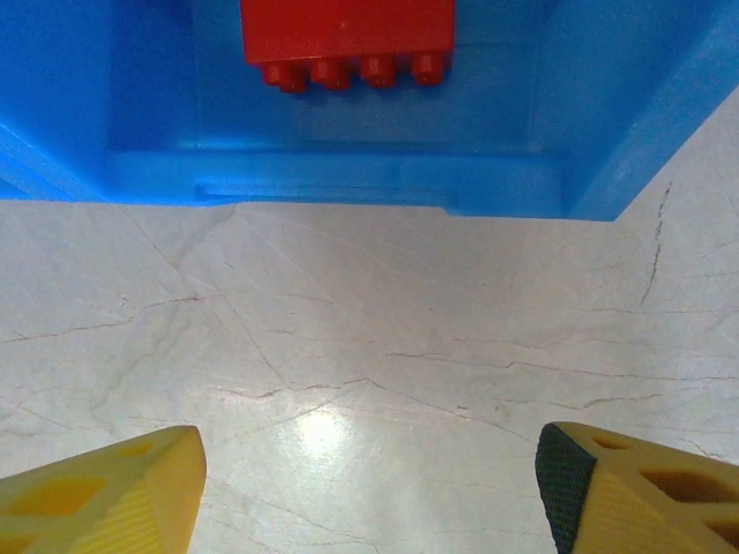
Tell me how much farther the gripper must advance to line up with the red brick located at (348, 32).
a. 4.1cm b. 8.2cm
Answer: b. 8.2cm
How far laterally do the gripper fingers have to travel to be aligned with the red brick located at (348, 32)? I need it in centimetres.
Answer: left 0.7cm
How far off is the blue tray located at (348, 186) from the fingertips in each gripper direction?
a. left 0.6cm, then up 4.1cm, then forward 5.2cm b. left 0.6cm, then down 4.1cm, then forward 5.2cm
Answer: a. left 0.6cm, then up 4.1cm, then forward 5.2cm
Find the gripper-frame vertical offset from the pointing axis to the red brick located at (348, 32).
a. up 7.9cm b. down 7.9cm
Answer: a. up 7.9cm
